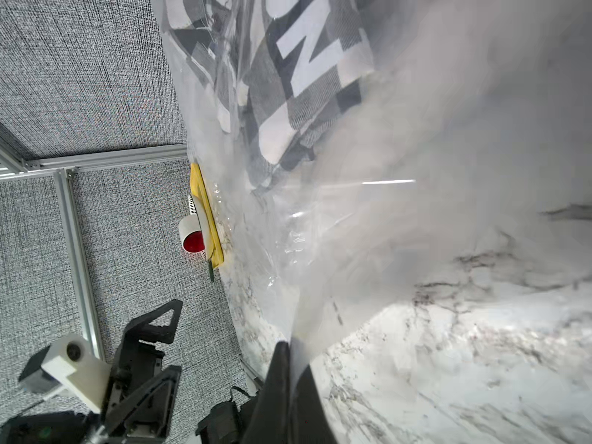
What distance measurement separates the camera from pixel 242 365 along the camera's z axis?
33.75 inches

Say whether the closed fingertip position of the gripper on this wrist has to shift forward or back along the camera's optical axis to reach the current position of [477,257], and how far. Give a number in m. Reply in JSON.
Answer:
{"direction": "forward", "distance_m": 0.025}

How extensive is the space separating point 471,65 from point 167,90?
78.7cm

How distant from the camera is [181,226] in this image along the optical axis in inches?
29.31

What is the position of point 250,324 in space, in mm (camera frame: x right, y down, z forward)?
(-112, 230, 601)

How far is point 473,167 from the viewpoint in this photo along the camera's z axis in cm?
11.2

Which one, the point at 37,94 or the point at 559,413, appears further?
the point at 37,94

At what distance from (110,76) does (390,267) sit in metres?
0.77

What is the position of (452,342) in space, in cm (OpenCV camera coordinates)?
(8.8, 6.3, 14.4)

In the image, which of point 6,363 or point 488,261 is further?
point 6,363

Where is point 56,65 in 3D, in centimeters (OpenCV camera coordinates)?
(-53.3, -32.4, 52.8)

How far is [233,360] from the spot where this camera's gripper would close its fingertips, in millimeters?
916

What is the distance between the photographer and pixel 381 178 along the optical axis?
151 millimetres

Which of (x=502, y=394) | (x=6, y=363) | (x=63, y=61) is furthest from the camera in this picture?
(x=6, y=363)

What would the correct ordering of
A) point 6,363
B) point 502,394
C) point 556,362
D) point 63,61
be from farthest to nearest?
point 6,363 → point 63,61 → point 502,394 → point 556,362

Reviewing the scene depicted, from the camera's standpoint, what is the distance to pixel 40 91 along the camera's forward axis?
0.57 metres

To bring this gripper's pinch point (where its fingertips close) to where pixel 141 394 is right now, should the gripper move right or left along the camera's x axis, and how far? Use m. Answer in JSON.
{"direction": "left", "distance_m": 0.161}

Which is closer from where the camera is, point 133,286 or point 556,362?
point 556,362

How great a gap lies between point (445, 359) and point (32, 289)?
104.6 cm

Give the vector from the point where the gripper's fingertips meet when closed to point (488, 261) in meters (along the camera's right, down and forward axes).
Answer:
(0.091, -0.032, 0.022)

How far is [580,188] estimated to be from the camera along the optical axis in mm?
88

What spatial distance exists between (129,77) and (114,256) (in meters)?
0.53

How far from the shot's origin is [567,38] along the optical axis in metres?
0.08

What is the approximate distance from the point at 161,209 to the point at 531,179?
1009mm

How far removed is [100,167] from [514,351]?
43.45 inches

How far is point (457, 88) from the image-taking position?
4.25 inches

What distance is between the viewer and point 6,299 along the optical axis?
2.276 feet
